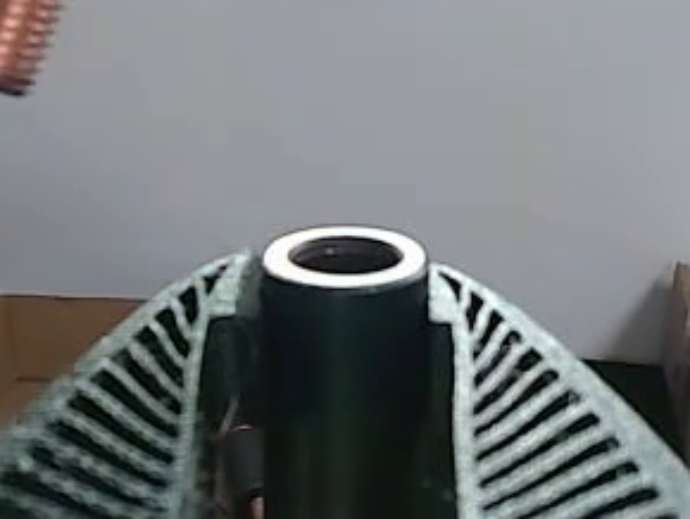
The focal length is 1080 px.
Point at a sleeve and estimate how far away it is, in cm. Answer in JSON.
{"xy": [341, 415], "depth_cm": 12.0}
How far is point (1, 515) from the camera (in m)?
0.089
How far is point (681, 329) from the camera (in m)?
0.448
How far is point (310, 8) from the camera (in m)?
0.466
